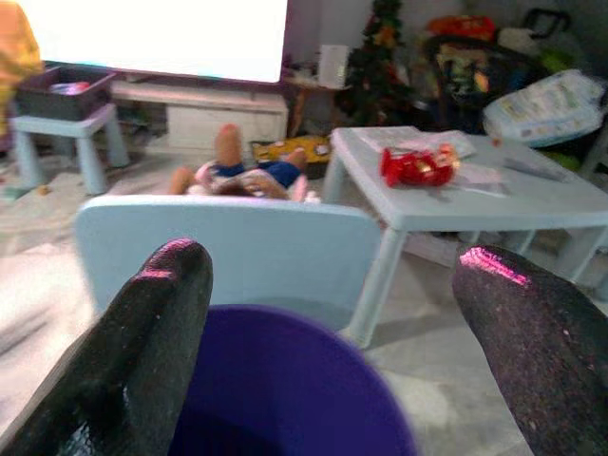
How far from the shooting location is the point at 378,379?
0.341 metres

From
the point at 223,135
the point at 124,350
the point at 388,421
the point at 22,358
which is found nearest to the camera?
the point at 124,350

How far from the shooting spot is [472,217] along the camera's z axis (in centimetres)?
88.1

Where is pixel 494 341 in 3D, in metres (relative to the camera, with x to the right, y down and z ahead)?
(0.042, 0.026, 0.085)

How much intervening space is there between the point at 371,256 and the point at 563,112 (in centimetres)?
139.0

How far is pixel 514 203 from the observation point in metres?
0.951

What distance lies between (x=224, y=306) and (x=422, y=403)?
2.529 ft

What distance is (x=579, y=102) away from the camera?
57.15 inches

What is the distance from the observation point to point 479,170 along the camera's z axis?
3.505 feet

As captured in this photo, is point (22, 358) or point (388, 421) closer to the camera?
point (388, 421)

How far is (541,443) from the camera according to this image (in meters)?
0.068

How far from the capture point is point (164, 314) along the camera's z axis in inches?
2.72

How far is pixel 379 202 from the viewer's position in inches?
35.81

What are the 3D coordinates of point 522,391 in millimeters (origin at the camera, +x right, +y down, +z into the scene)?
(42, 32, 75)

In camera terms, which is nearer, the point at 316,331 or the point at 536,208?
the point at 316,331

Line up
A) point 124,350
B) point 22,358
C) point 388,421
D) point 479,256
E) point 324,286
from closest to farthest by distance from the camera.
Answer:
point 124,350
point 479,256
point 388,421
point 324,286
point 22,358

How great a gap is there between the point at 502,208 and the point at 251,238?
0.704 m

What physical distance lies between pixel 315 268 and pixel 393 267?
477 millimetres

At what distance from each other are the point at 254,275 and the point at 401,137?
874 millimetres

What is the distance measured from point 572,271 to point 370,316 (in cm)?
65.7

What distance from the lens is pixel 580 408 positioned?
0.205 feet

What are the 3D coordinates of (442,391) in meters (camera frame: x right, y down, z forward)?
(0.353, 0.429, 0.994)

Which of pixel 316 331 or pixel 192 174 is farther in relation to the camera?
pixel 192 174
